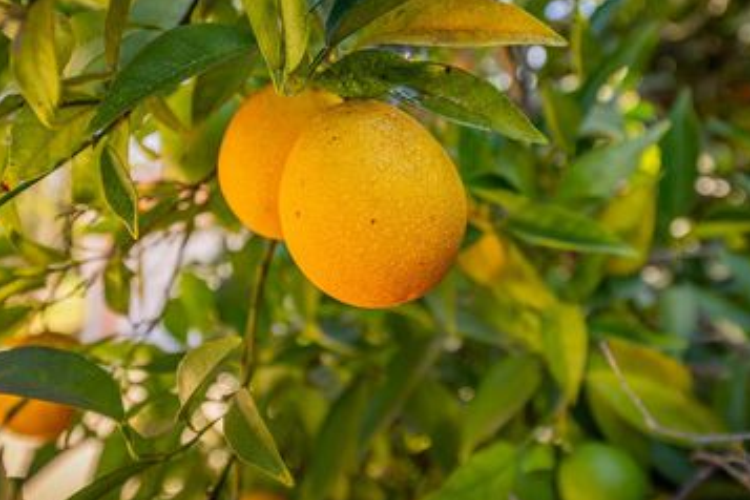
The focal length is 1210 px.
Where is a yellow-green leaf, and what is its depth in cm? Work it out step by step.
Position in the image: (459, 24)
Endpoints: (364, 28), (566, 43)
Apparent span = √((566 − 364)² + (43 − 28)²) = 203 px
Actual span ≈ 7.2 cm
Distance = focal length × actual span ÷ apparent span = 1210 × 7.2 ÷ 203 = 42.9 cm
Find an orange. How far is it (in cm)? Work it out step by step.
Position in the image: (370, 204)
Endpoints: (341, 106), (400, 303)
Apparent span = √((400 − 341)² + (303 − 106)²) = 206 px
Actual span ≈ 7.2 cm
Distance = focal length × actual span ÷ apparent span = 1210 × 7.2 ÷ 206 = 42.3 cm
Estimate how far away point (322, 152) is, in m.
0.42
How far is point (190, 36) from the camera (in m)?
0.42
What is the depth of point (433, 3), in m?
0.43
